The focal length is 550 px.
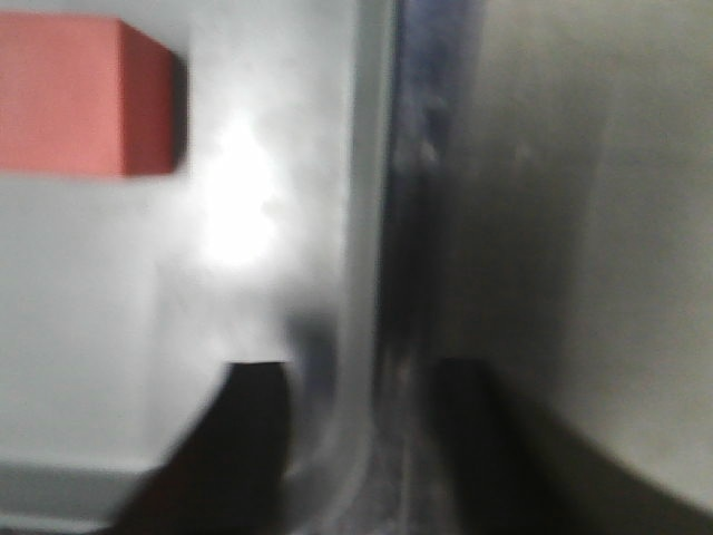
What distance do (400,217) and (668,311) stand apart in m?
0.08

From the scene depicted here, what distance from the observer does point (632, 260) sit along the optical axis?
16.0 centimetres

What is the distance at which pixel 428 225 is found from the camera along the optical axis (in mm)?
158

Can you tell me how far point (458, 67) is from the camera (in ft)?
0.50

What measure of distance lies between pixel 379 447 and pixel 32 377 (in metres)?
0.11

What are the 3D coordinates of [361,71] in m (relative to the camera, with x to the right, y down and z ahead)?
(0.001, -0.048, 0.149)

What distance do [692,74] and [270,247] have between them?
125mm

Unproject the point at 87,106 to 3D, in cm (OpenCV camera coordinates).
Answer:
(-5.8, -3.0, 11.9)

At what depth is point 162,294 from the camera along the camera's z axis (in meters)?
0.16

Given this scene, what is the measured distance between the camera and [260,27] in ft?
0.49

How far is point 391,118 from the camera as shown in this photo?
15.2cm

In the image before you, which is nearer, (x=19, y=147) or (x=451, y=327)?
(x=19, y=147)

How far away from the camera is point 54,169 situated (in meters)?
0.12

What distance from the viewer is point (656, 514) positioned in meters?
0.06

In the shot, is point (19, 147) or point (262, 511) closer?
point (262, 511)

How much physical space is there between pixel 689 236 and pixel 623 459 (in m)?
0.07

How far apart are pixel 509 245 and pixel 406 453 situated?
2.82 inches

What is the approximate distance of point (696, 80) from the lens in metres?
0.15

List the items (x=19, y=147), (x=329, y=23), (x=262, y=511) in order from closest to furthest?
(x=262, y=511)
(x=19, y=147)
(x=329, y=23)

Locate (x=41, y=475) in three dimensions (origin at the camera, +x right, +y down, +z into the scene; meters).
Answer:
(-0.095, 0.068, 0.168)

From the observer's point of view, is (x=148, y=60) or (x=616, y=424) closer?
(x=148, y=60)

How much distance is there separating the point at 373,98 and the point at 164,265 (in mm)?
77

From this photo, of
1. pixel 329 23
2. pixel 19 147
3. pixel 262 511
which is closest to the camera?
pixel 262 511
